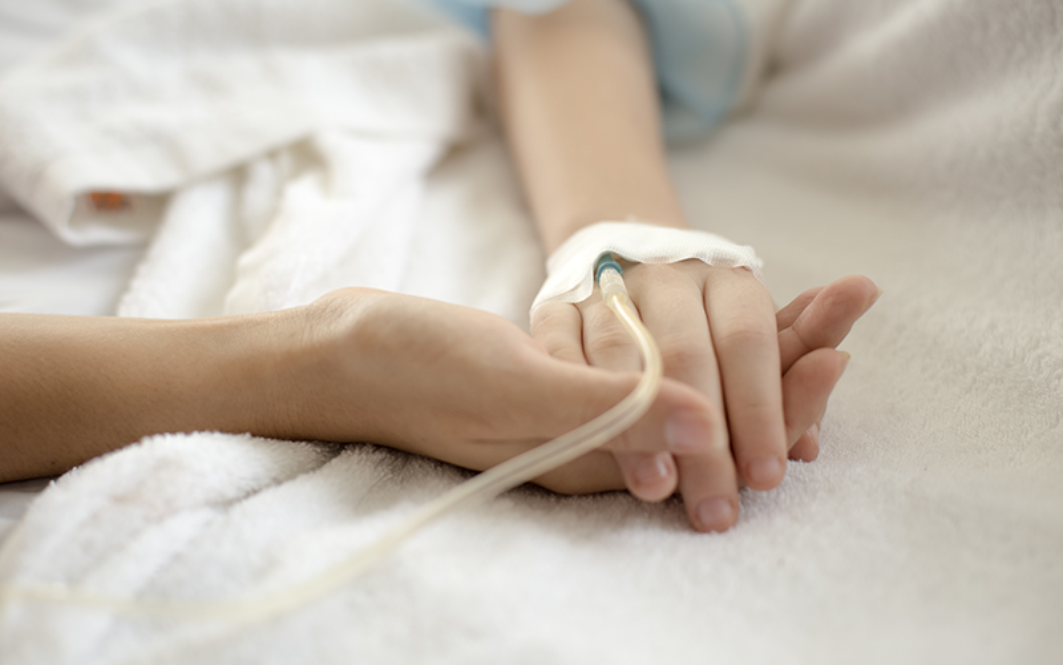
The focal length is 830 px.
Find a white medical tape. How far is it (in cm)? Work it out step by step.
Pixel: (633, 249)
Opposite edges: (548, 267), (750, 246)
Apparent span = √((750 - 548)² + (267 - 246)²) = 203 px
Physical span ≈ 6.8 cm
Depth = focal length × physical span / apparent span = 830 × 6.8 / 203 = 27.8 cm
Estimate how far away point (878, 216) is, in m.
0.344
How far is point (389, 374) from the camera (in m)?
0.236
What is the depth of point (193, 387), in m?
0.249
